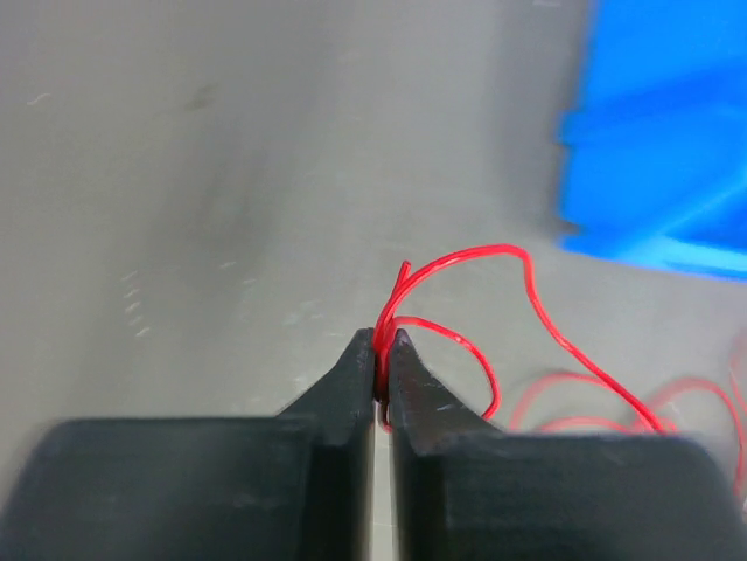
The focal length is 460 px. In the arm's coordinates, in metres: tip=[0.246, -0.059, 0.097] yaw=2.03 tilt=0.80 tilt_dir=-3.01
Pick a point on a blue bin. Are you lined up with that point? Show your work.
Blue bin: pixel (655, 134)
Where the gripper would land if lowered vertically: (331, 299)
Error right in the picture ≈ 0.124 m
Error up in the picture ≈ 0.073 m
Picture right, in the arm's axes = (cos(yaw), sin(yaw)) = (cos(2.03), sin(2.03)) = (-0.443, 0.896)
Picture up, in the arm's axes = (-sin(yaw), cos(yaw)) = (-0.896, -0.443)
Move = error right · picture right + error up · picture up = 0.124 · (-0.443, 0.896) + 0.073 · (-0.896, -0.443) = (-0.120, 0.079) m
New position = tip + move = (0.246, -0.059) + (-0.120, 0.079) = (0.126, 0.020) m
Distance to move = √((-0.120)² + 0.079²) = 0.144 m
Lined up (within 0.02 m)? 0.144 ≥ 0.02, so no
